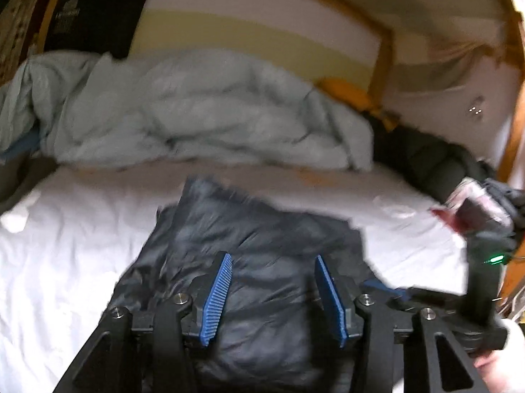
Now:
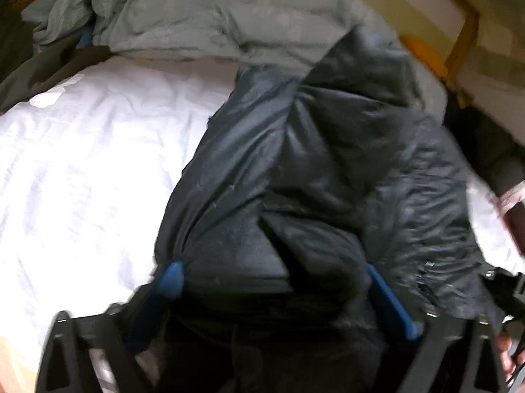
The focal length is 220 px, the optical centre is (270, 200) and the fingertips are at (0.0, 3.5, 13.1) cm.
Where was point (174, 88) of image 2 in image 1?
[114, 209]
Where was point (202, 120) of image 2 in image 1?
[140, 242]
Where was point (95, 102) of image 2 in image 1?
[57, 233]
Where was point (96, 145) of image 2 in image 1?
[70, 279]
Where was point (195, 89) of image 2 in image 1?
[130, 208]
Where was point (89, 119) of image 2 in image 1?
[57, 253]
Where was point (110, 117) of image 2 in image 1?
[73, 250]
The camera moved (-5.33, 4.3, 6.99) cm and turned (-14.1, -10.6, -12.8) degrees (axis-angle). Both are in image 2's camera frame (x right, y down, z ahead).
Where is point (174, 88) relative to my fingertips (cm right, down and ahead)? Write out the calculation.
Match in image 1: (114, 209)
Lens distortion: too large to triangulate
Depth by eye ≈ 25.2 cm
Right of the camera ≈ -13.2 cm
Down from the camera ≈ -15.4 cm
Offset = (right, down, depth) - fingertips = (-13.2, -15.4, 25.2) - (0.0, 3.5, 13.1) = (-13.2, -18.9, 12.1) cm
If I closed now, would that point be between the fingertips? no
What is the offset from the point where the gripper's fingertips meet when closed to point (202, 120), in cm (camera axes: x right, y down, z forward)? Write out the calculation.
Match in image 1: (140, 242)
Lens distortion: too large to triangulate
Depth by eye ≈ 22.1 cm
Right of the camera ≈ -7.4 cm
Down from the camera ≈ -8.7 cm
Offset = (right, down, depth) - fingertips = (-7.4, -8.7, 22.1) - (0.0, 3.5, 13.1) = (-7.4, -12.2, 9.0) cm
If I closed now, would that point be between the fingertips? no
